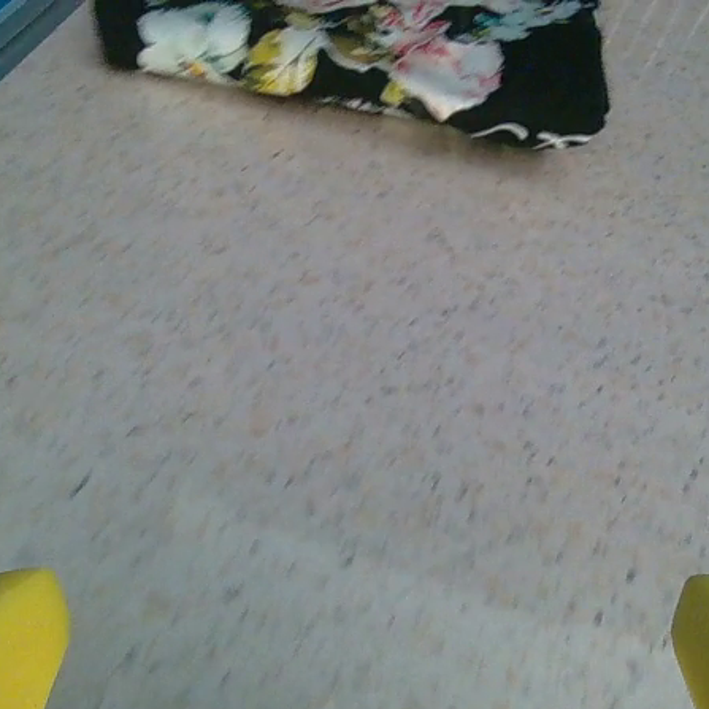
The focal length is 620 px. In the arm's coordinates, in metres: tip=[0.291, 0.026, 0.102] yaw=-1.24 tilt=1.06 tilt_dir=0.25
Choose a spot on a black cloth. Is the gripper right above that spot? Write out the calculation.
Black cloth: at (498, 70)
Spot straight below the gripper: (320, 685)
Gap right in the image ≈ 0.064 m
Gap up in the image ≈ 0.242 m
Image right, in the arm's axes = (cos(yaw), sin(yaw)) = (cos(-1.24), sin(-1.24)) = (0.325, -0.946)
Image up, in the arm's axes = (-sin(yaw), cos(yaw)) = (0.946, 0.325)
Move = gap right · image right + gap up · image up = 0.064 · (0.325, -0.946) + 0.242 · (0.946, 0.325) = (0.250, 0.018) m
New position = tip + move = (0.291, 0.026) + (0.250, 0.018) = (0.541, 0.044) m
Distance to move = √(0.250² + 0.018²) = 0.251 m
Lined up (within 0.02 m)? 0.251 ≥ 0.02, so no
